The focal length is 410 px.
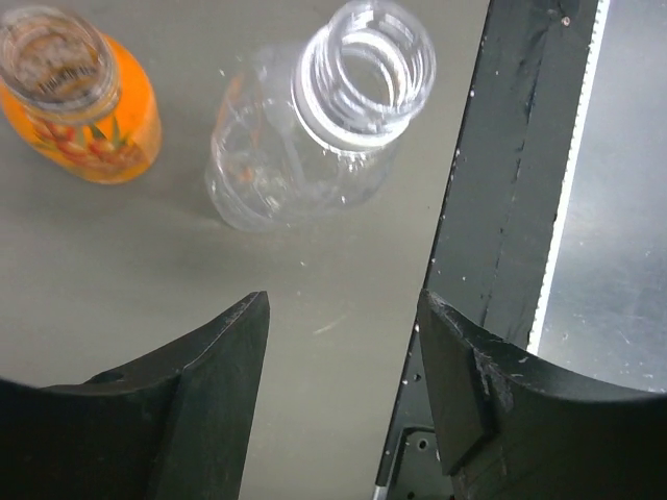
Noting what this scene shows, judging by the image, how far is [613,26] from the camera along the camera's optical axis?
398mm

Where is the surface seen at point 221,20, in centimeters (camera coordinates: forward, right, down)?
(27.5, -8.0, -15.7)

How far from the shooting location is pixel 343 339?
1.006 feet

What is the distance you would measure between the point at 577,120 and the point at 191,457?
1.404ft

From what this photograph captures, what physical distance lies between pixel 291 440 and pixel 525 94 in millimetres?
350

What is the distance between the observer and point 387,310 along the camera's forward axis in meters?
0.319

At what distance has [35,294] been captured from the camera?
239 millimetres

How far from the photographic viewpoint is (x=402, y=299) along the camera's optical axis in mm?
324

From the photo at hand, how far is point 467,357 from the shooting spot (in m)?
0.090

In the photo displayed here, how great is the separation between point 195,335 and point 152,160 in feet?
0.624

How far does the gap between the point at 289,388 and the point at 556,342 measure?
0.818 ft

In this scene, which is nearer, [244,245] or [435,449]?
[244,245]

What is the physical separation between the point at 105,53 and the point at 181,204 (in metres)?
0.120

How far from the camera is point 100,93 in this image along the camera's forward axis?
0.157m

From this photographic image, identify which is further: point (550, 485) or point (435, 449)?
point (435, 449)

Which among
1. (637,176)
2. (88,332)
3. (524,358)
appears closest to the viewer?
(524,358)

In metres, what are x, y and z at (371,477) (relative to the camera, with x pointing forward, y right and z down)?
(0.315, 0.025, 0.177)

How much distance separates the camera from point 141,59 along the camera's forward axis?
0.258 m

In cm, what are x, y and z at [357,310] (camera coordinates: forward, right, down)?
(31.1, 1.5, 4.6)

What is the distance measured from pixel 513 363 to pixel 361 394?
0.813 feet

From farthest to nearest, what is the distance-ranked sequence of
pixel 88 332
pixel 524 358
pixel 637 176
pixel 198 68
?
1. pixel 637 176
2. pixel 198 68
3. pixel 88 332
4. pixel 524 358

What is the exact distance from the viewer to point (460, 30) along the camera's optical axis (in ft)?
1.121

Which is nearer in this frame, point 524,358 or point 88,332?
point 524,358
